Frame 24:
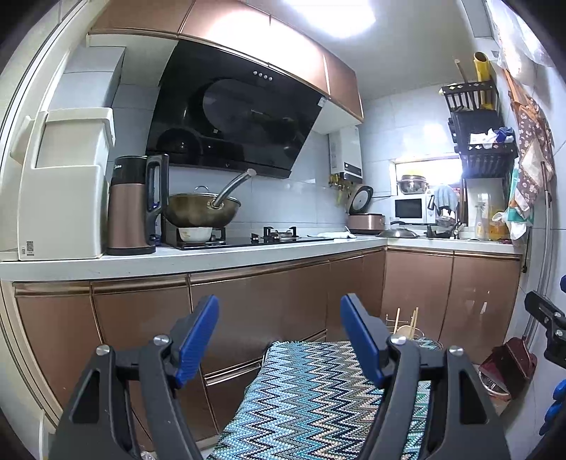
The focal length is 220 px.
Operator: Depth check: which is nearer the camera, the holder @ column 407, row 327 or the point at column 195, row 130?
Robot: holder @ column 407, row 327
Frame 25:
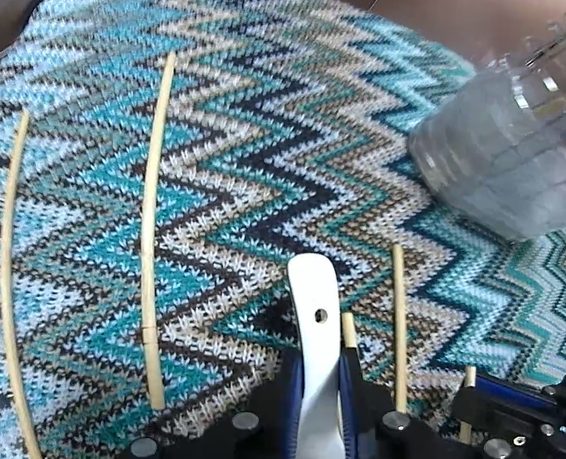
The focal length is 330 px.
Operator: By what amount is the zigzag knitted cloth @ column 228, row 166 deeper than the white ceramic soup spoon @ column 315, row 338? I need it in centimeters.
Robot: 5.2
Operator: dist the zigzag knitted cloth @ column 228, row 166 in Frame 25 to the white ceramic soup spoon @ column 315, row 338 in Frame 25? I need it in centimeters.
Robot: 9.7
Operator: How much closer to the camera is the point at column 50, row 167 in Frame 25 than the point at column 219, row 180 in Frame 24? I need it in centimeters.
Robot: 99.9
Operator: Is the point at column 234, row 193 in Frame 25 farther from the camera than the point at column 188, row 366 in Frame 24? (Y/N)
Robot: Y
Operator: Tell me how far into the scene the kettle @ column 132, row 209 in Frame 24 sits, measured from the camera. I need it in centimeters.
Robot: 44.8
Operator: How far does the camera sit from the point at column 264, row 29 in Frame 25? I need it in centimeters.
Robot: 21.5
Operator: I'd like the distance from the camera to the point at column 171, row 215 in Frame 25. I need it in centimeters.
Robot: 14.8
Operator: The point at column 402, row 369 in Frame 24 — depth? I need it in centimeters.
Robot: 6.2
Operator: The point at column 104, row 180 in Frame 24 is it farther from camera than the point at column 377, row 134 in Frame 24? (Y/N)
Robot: N
